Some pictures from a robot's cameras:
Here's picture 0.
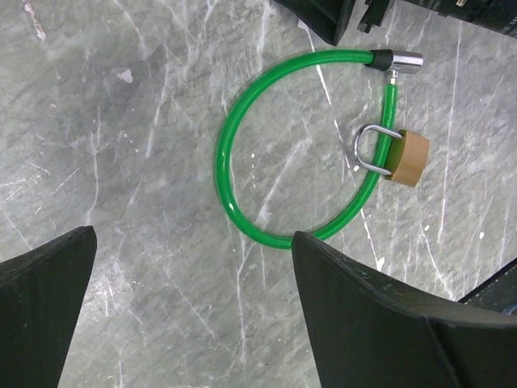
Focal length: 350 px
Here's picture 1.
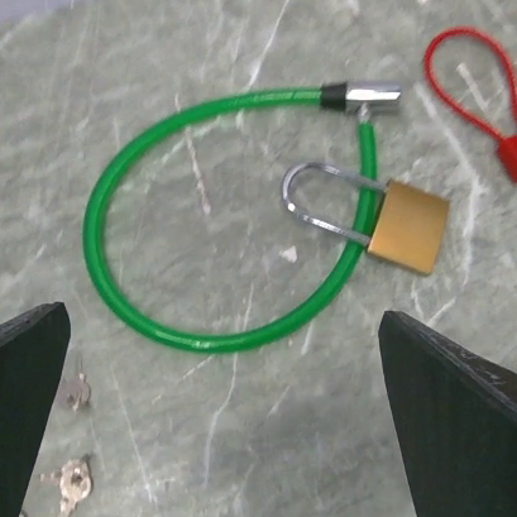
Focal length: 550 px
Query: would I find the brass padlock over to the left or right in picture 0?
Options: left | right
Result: right
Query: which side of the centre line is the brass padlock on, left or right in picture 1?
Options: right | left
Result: right
